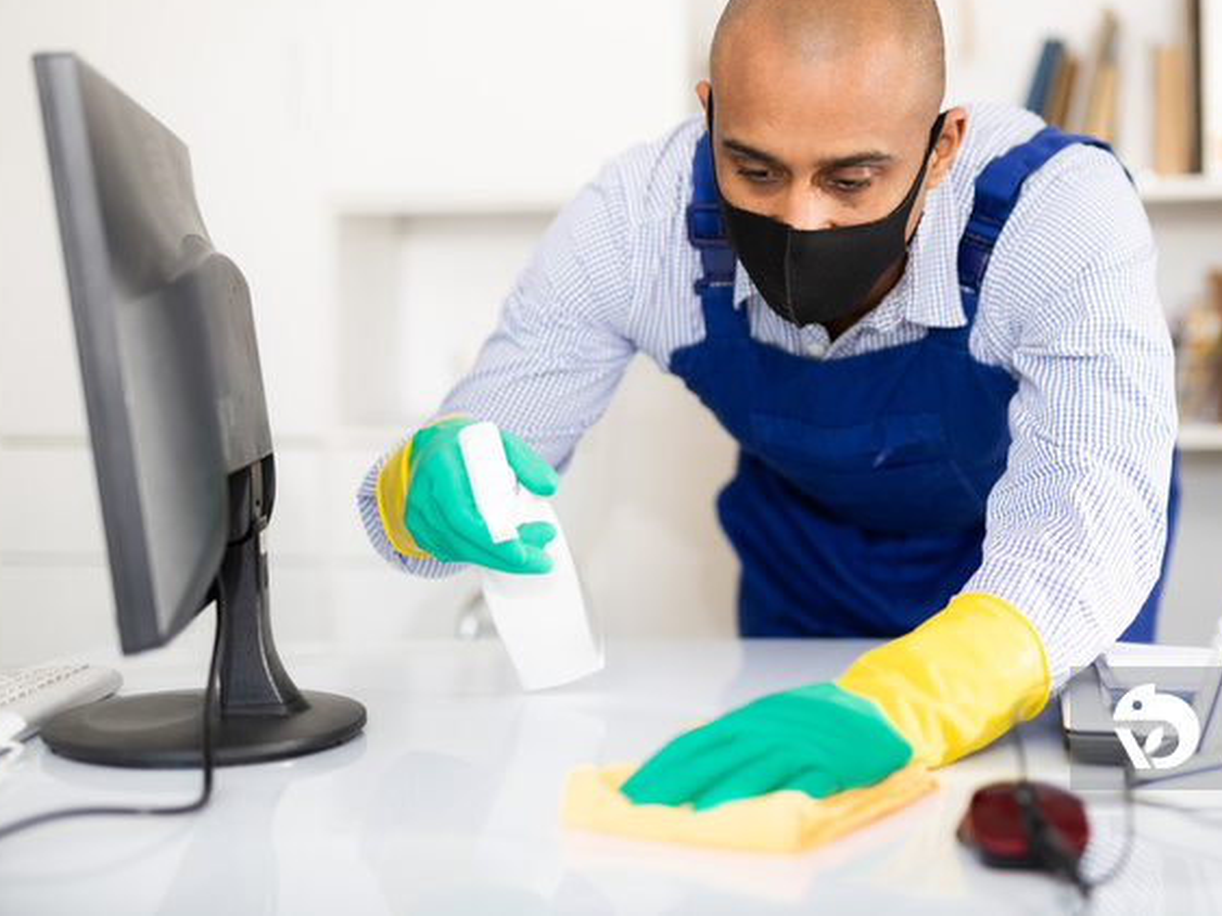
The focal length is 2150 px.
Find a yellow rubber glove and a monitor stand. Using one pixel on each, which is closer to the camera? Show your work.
Yellow rubber glove: at (864, 715), depth ≈ 107.9 cm
Monitor stand: at (242, 680), depth ≈ 125.7 cm
Comparison: 107.9 < 125.7
Answer: yellow rubber glove
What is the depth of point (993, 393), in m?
1.589
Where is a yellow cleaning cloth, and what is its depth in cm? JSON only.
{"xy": [734, 817], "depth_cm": 104.3}
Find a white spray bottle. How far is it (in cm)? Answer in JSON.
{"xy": [530, 600], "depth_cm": 132.5}
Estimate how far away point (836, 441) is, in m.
1.638
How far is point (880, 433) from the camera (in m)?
1.625
